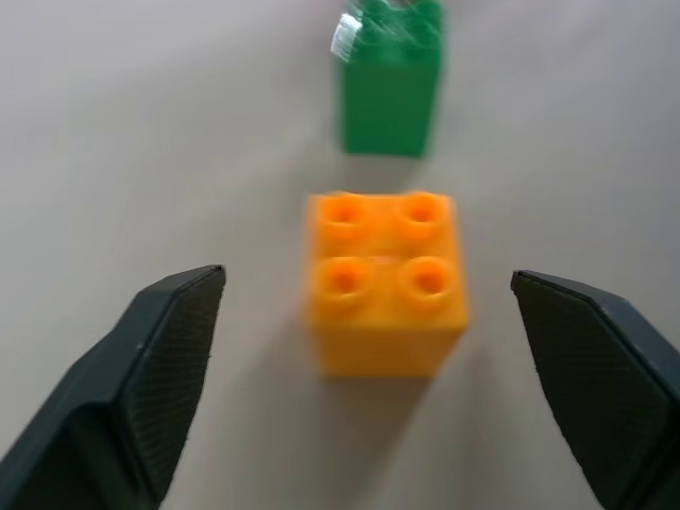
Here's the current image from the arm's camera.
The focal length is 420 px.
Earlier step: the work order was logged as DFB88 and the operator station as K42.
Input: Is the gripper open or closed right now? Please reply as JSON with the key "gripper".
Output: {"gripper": "open"}
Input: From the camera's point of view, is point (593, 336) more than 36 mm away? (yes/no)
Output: yes
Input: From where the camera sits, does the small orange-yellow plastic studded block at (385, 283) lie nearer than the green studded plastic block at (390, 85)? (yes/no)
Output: yes
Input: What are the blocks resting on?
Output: A pale grey surface
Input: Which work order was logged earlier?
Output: DFB88
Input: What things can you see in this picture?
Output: Orange block, green block, gripper fingers, pale surface
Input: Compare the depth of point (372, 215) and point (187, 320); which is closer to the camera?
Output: point (187, 320)
